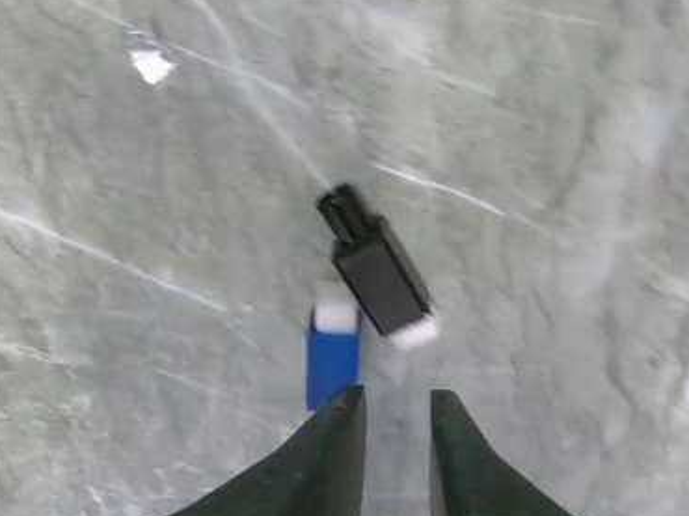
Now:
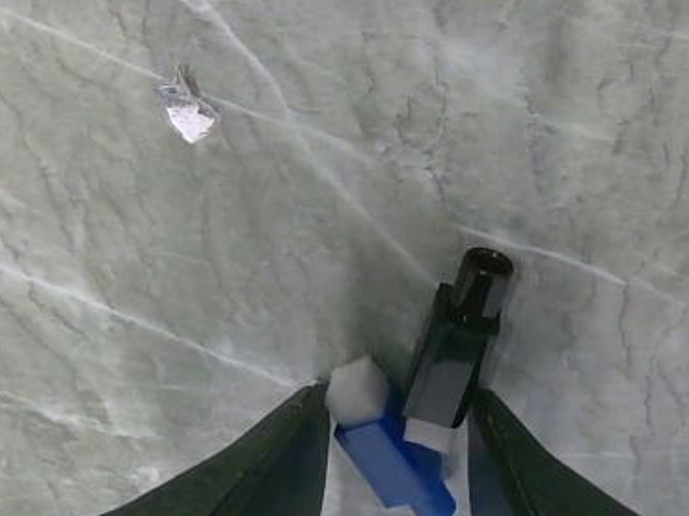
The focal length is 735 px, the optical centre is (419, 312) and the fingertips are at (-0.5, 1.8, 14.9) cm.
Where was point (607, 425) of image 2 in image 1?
[492, 343]
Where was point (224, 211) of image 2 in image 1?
[175, 146]
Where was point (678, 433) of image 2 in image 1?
[549, 348]
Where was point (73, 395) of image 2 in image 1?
[14, 323]
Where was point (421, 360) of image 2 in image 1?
[354, 285]
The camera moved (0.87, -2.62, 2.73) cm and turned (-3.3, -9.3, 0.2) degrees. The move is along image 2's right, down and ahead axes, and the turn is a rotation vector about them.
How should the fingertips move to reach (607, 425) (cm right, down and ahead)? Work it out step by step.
In image 1: (492, 343)
Lens distortion: small
Corrected for the turn = (492, 343) rotated by (3.3, 9.3, -0.2) degrees = (616, 300)
Disparity in y = 300 − 425 = -125 px
Pixels from centre = 300 − 312 = -12 px
Depth = (focal length × move down − pixels from centre × move ahead) / disparity = (735 × (-2.62) − (-12) × 2.73) / (-125) = (-1925.7 − (-32.76)) / (-125) = -1892.94 / (-125) = 15.1 cm
Right of the camera = (x − centre x) × depth / focal length = (607 − 419) × 15.1 / 735 = 3.9 cm
Down from the camera = (y − centre y) × depth / focal length = (425 − 312) × 15.1 / 735 = 2.3 cm
Offset = (right, down, depth) − fingertips = (3.9, 2.3, 15.1) − (-0.5, 1.8, 14.9) = (4.4, 0.5, 0.2) cm
Between the fingers? maybe
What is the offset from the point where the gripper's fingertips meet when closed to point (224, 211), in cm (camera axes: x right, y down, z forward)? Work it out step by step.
In image 1: (175, 146)
Lens distortion: small
Corrected for the turn = (175, 146) rotated by (3.3, 9.3, -0.2) degrees = (299, 109)
Disparity in y = 109 − 211 = -102 px
Pixels from centre = 109 − 312 = -203 px
Depth = (focal length × move down − pixels from centre × move ahead) / disparity = (735 × (-2.62) − (-203) × 2.73) / (-102) = (-1925.7 − (-554.19)) / (-102) = -1371.51 / (-102) = 13.4 cm
Right of the camera = (x − centre x) × depth / focal length = (224 − 419) × 13.4 / 735 = -3.6 cm
Down from the camera = (y − centre y) × depth / focal length = (211 − 312) × 13.4 / 735 = -1.8 cm
Offset = (right, down, depth) − fingertips = (-3.6, -1.8, 13.4) − (-0.5, 1.8, 14.9) = (-3.1, -3.6, -1.5) cm
Between the fingers? no
